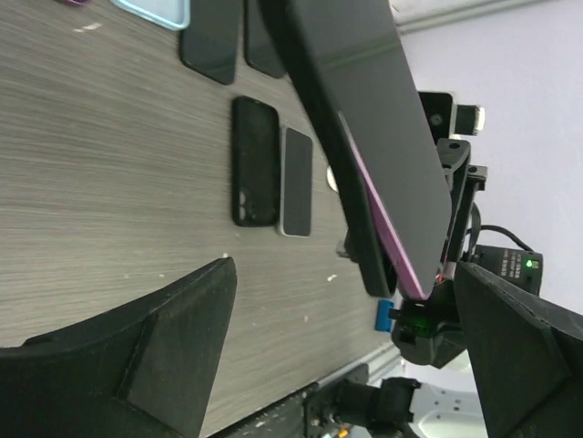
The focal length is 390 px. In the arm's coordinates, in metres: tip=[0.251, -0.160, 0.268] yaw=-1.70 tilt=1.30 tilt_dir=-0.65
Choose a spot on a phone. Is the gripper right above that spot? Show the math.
Phone: at (255, 146)
Spot straight below the gripper: (19, 266)
Gap right in the image ~ 0.220 m
Gap up in the image ~ 0.144 m
Image right, in the arm's axes = (cos(yaw), sin(yaw)) = (cos(-1.70), sin(-1.70)) = (-0.129, -0.992)
Image up, in the arm's axes = (-sin(yaw), cos(yaw)) = (0.992, -0.129)
Move = gap right * image right + gap up * image up = 0.220 * (-0.129, -0.992) + 0.144 * (0.992, -0.129) = (0.114, -0.237) m
New position = tip + move = (0.251, -0.160) + (0.114, -0.237) = (0.365, -0.397) m
Distance to move = sqrt(0.114**2 + (-0.237)**2) = 0.263 m
Lined up (within 0.02 m)? 0.263 >= 0.02, so no
